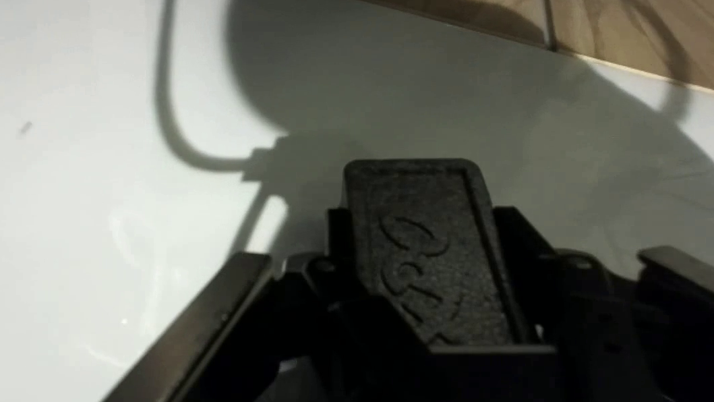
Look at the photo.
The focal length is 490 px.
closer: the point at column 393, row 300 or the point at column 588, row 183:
the point at column 393, row 300
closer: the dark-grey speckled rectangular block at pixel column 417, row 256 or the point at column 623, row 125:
the dark-grey speckled rectangular block at pixel column 417, row 256
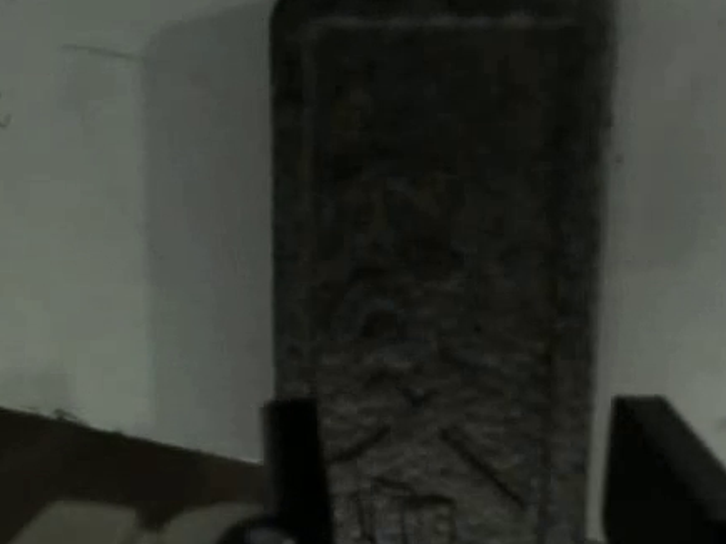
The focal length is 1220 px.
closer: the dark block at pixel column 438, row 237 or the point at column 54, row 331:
the dark block at pixel column 438, row 237
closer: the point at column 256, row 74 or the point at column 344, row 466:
the point at column 344, row 466
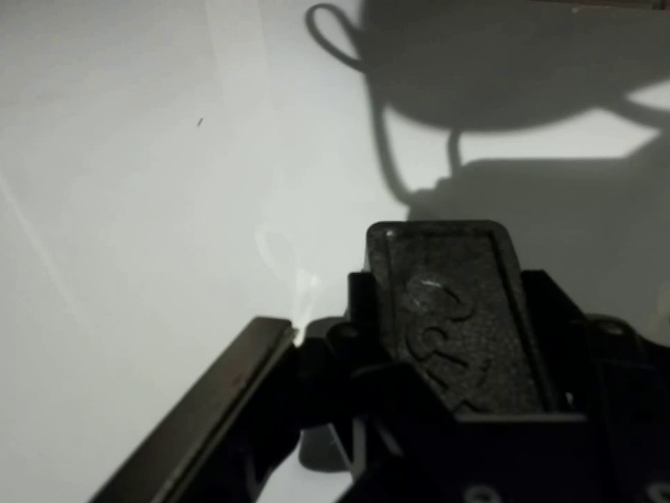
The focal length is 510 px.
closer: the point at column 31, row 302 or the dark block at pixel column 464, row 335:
the dark block at pixel column 464, row 335
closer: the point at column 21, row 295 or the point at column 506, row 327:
the point at column 506, row 327
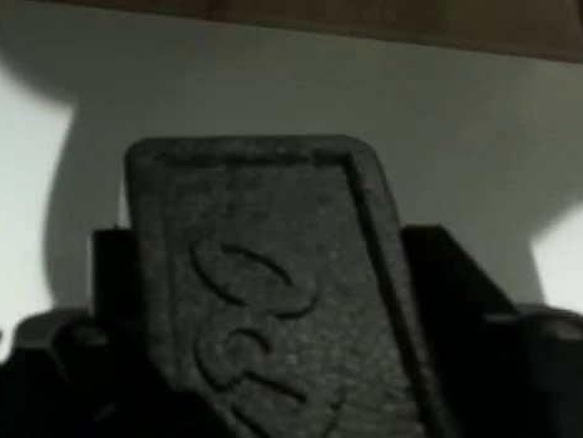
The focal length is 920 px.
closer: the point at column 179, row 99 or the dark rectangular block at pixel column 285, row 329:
the dark rectangular block at pixel column 285, row 329
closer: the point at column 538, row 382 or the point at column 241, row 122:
the point at column 538, row 382
